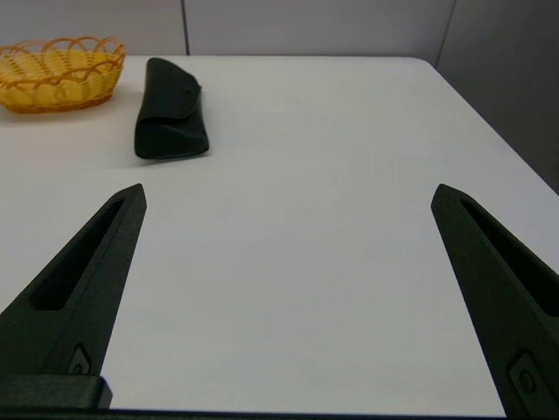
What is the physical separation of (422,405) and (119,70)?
437 millimetres

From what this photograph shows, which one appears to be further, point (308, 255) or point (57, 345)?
point (308, 255)

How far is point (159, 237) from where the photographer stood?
25.2 centimetres

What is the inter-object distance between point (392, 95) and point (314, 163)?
198 millimetres

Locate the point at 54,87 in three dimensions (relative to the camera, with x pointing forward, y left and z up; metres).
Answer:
(0.384, 0.241, 0.131)

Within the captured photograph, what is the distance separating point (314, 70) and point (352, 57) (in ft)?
0.307

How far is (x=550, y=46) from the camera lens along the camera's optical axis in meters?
0.592

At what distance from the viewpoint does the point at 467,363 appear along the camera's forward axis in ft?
0.631

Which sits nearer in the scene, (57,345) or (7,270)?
(57,345)

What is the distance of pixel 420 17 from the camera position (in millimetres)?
572

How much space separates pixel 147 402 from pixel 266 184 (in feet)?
0.611

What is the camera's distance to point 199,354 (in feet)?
0.611

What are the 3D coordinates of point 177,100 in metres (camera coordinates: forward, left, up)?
(0.360, 0.100, 0.107)

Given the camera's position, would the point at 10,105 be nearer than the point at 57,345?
No

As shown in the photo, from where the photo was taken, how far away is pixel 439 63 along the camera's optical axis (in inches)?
23.94

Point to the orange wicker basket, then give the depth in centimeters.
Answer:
[44,80], 37.8 centimeters

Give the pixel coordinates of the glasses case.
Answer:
[170, 110]

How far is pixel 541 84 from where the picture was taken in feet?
2.050

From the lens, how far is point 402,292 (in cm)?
22.6
